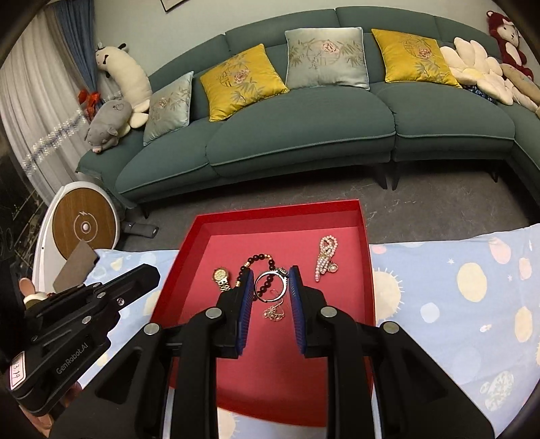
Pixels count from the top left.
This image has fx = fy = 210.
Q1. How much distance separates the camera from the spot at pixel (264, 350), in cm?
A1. 19.1 cm

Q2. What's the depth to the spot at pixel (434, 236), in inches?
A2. 22.8 in

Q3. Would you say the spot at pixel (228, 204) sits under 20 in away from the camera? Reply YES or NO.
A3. NO

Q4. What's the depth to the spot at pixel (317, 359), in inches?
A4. 6.7 in

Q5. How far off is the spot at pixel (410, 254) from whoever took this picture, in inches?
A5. 8.2 in

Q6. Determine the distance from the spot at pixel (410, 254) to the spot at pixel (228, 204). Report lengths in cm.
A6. 94.7 cm

